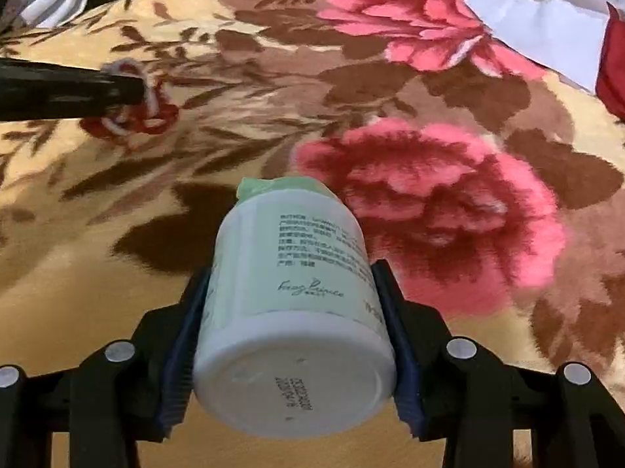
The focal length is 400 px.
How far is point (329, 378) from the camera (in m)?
0.078
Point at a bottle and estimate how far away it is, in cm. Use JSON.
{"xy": [295, 304], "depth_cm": 8.0}
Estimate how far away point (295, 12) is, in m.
0.499
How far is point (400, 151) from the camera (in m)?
0.299
